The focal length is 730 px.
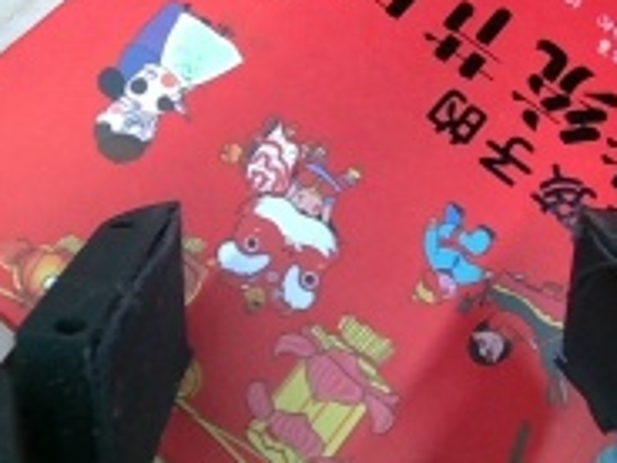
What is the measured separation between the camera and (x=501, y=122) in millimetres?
126

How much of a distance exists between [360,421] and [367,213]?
0.033 m

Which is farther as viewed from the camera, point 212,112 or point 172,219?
point 212,112

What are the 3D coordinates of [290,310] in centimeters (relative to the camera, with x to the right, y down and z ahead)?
(-0.3, 1.2, 11.1)

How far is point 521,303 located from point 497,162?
2.5 centimetres

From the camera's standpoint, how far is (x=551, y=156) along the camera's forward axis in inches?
4.94

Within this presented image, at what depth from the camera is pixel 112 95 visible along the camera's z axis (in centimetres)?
11.9

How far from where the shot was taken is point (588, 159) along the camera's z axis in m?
0.126

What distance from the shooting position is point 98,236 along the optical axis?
0.085m

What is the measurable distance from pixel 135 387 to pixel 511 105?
8.5 cm

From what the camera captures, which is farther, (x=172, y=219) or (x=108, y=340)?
(x=172, y=219)

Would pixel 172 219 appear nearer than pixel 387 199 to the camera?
Yes

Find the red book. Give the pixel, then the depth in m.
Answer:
(548, 75), 0.131 m

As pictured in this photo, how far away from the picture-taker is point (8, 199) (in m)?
0.111

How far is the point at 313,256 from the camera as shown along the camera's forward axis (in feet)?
0.374

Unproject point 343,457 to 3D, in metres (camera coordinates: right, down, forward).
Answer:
(0.005, 0.032, 0.104)

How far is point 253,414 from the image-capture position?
105mm

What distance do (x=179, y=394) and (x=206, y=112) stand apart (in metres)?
0.046
